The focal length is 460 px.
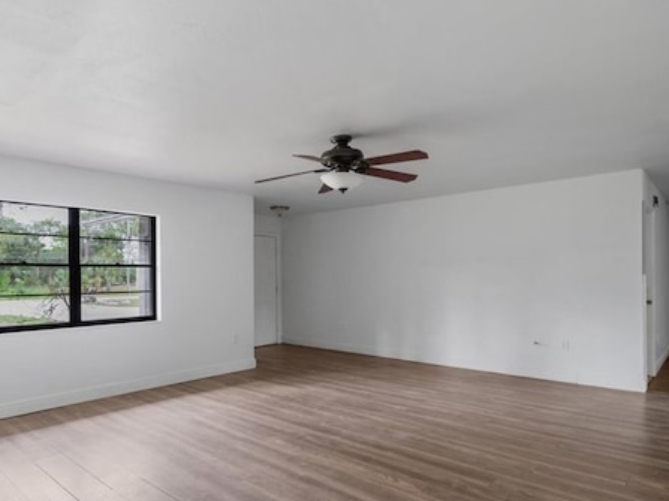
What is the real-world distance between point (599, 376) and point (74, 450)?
18.3ft

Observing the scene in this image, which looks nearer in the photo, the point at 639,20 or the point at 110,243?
the point at 639,20

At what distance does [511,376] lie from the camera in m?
6.08

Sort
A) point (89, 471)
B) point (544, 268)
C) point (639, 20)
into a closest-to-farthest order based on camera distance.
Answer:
point (639, 20), point (89, 471), point (544, 268)

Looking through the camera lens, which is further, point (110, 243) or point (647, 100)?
point (110, 243)

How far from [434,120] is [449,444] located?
2.48m

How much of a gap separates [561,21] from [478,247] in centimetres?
453

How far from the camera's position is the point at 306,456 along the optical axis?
321 cm

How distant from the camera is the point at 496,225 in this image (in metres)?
6.45

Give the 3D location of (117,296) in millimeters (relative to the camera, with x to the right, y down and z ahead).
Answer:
(-2516, 541, 5012)

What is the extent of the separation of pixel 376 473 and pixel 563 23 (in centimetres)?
273

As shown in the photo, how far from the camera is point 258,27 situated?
218 centimetres

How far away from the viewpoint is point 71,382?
14.5 ft

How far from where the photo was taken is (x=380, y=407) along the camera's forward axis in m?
4.53

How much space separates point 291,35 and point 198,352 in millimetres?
4434

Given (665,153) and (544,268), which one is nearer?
(665,153)

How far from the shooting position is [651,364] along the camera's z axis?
610 cm

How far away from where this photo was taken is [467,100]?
3.21m

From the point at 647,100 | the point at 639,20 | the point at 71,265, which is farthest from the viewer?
the point at 71,265

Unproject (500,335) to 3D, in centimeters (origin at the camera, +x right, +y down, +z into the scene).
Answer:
(220, 117, 630)

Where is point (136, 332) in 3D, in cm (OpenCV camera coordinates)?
(-230, 96, 503)

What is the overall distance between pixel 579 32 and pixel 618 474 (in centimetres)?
270

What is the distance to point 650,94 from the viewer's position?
127 inches
